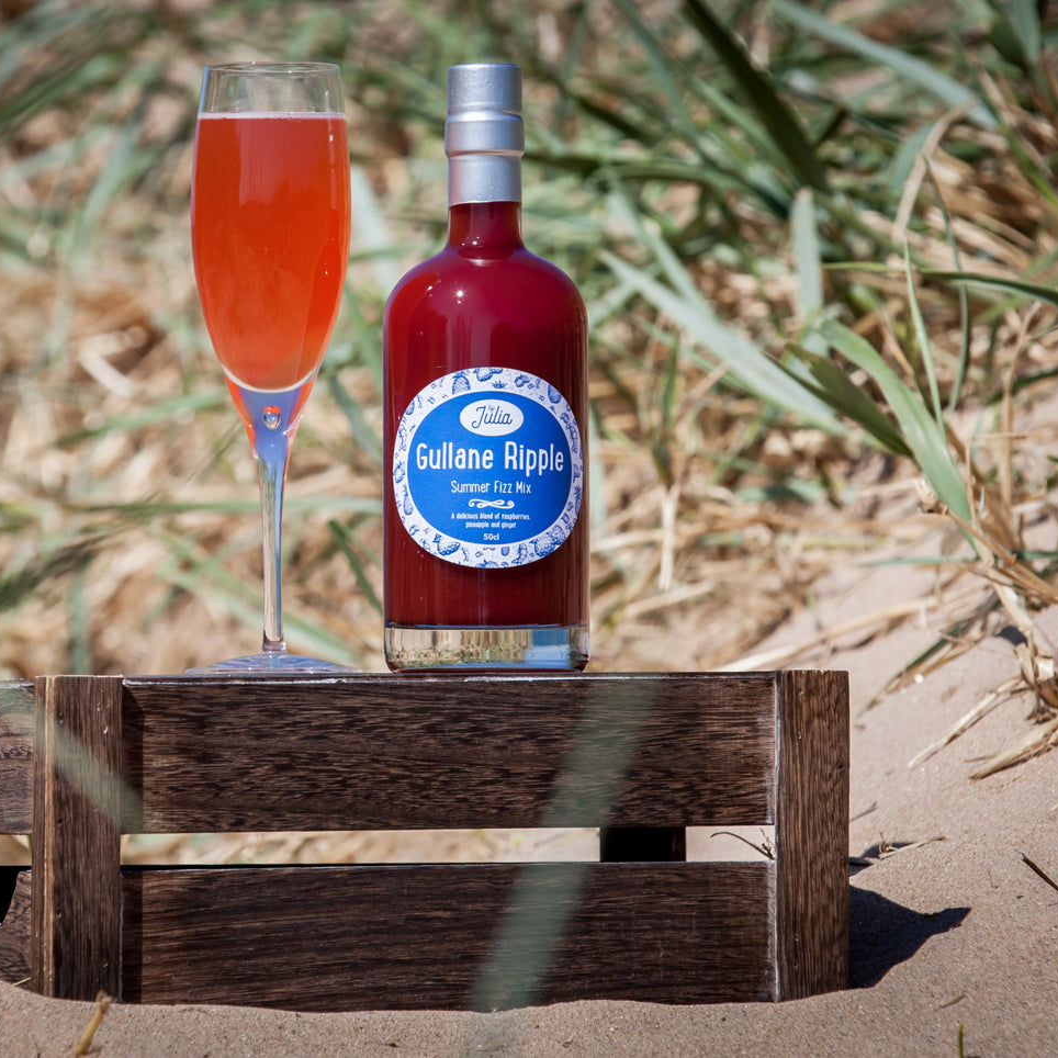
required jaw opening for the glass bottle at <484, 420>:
0.077 m
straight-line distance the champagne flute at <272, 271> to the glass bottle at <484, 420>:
0.118 m
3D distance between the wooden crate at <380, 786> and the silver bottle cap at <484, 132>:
0.251 m
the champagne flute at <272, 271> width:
0.061 m
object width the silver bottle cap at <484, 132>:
0.030 m
